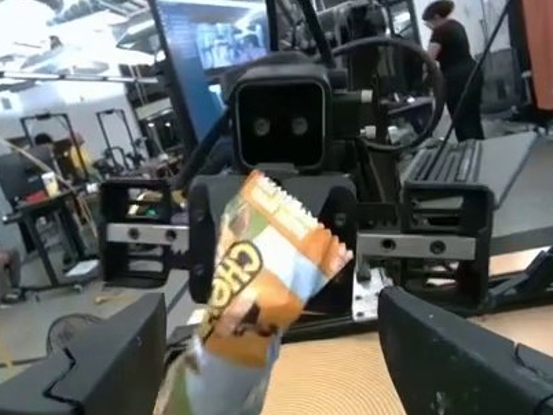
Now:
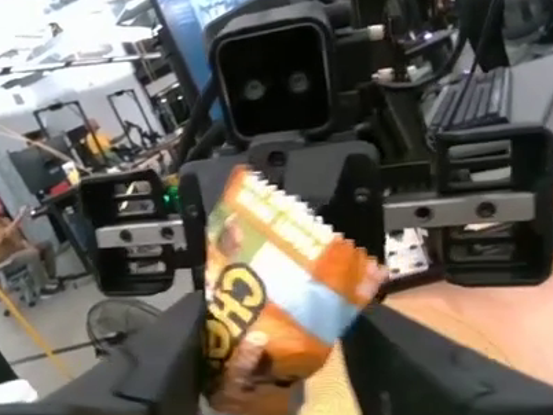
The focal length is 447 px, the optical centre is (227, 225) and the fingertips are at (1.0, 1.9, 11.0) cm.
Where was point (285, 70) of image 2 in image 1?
[289, 115]
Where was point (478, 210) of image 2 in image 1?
[431, 247]
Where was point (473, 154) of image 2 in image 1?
[434, 209]
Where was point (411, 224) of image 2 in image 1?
[378, 257]
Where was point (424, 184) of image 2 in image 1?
[390, 223]
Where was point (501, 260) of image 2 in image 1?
[446, 292]
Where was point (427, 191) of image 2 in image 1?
[392, 229]
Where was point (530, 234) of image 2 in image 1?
[470, 272]
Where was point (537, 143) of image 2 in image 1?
[482, 200]
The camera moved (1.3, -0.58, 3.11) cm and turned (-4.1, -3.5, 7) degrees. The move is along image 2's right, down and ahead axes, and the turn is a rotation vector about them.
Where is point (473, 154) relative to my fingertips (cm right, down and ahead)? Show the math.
In image 1: (434, 209)
Lens distortion: small
Without the rotation = (434, 209) rotated by (4.1, 3.5, -7) degrees = (464, 148)
Disparity in x = 464 - 473 = -9 px, too small to triangulate
Depth: about 15.9 cm
Right of the camera = (x - centre x) * depth / focal length = (473 - 227) * 15.9 / 447 = 8.8 cm
Down from the camera = (y - centre y) * depth / focal length = (154 - 225) * 15.9 / 447 = -2.5 cm
Offset = (right, down, depth) - fingertips = (8.8, -2.5, 15.9) - (1.0, 1.9, 11.0) = (7.8, -4.4, 4.9) cm
Between the fingers? no
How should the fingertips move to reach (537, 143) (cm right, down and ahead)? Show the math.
In image 1: (482, 200)
Lens distortion: small
Without the rotation = (482, 200) rotated by (4.1, 3.5, -7) degrees = (515, 132)
Disparity in x = 515 - 537 = -22 px
Pixels from centre = 515 - 227 = 288 px
Depth = (focal length * move right - pixels from centre * move ahead) / disparity = (447 * 1.3 - 288 * 3.11) / (-22) = (581.1 - 895.68) / (-22) = -314.58 / (-22) = 14.3 cm
Right of the camera = (x - centre x) * depth / focal length = (537 - 227) * 14.3 / 447 = 9.9 cm
Down from the camera = (y - centre y) * depth / focal length = (143 - 225) * 14.3 / 447 = -2.6 cm
Offset = (right, down, depth) - fingertips = (9.9, -2.6, 14.3) - (1.0, 1.9, 11.0) = (8.9, -4.5, 3.3) cm
Between the fingers? no
